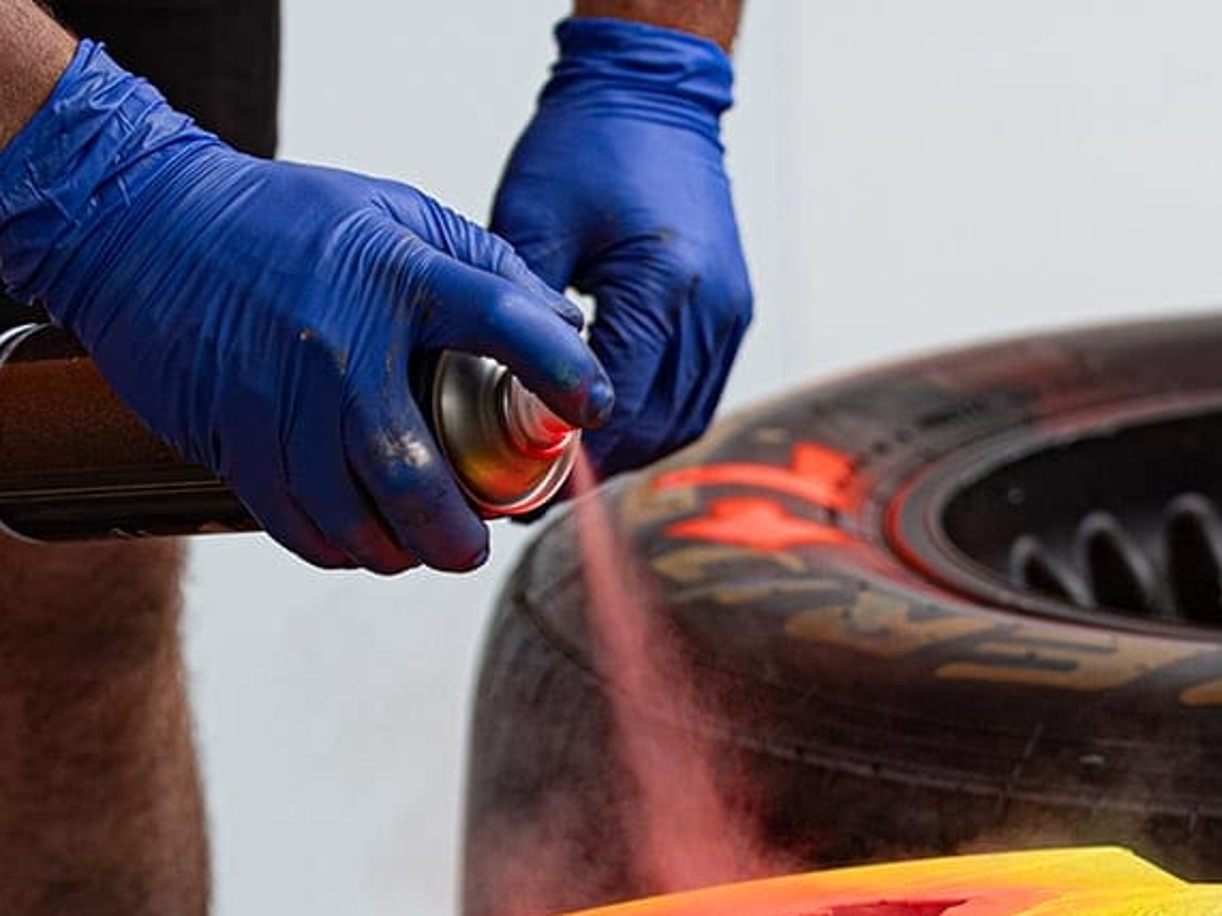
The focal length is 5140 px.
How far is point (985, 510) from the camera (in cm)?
195.5
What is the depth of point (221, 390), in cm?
146.0
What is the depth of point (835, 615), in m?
1.716
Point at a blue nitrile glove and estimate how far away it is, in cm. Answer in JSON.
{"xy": [268, 313], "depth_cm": 144.9}
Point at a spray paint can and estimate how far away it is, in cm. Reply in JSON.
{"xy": [153, 489], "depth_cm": 150.8}
